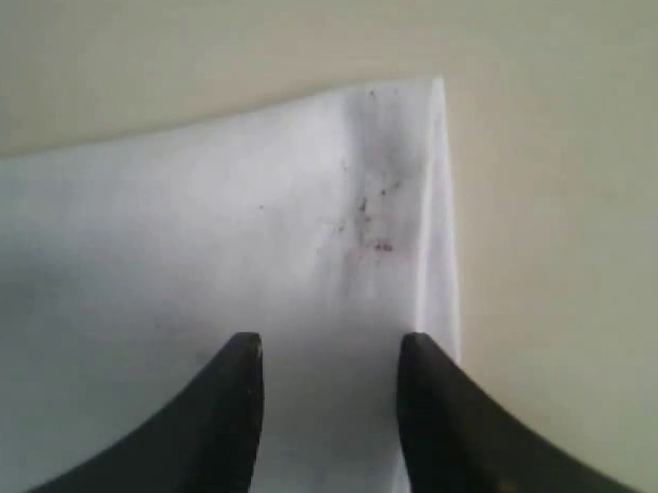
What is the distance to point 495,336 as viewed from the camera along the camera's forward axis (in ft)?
0.405

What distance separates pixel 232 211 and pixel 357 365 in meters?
0.056

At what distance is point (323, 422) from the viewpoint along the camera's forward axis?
13.6 centimetres

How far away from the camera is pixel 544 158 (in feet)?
0.400

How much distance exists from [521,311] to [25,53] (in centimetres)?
18.9

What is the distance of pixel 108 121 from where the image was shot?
0.172 m

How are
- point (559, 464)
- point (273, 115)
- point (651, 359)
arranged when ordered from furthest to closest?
1. point (273, 115)
2. point (651, 359)
3. point (559, 464)

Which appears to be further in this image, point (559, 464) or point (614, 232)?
point (614, 232)

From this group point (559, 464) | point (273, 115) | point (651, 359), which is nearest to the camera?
point (559, 464)

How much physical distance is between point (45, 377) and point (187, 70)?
10.8 cm

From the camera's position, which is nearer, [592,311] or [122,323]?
[592,311]

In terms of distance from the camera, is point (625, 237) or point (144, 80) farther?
point (144, 80)

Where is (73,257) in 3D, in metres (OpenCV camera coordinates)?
(-0.082, 0.003, 0.168)

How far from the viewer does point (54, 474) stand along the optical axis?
0.166m

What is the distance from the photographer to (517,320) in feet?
0.400

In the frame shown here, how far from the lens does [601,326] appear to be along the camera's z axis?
11.5 centimetres

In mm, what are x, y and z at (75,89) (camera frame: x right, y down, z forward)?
(-87, -54, 178)

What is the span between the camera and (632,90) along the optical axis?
0.381 ft

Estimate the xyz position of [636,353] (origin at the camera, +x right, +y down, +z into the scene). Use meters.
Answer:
(0.066, 0.023, 0.113)

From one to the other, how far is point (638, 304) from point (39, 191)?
0.581 feet

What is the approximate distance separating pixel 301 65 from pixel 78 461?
0.137 m

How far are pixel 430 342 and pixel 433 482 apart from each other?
0.092 ft

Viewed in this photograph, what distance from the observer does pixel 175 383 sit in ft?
0.499
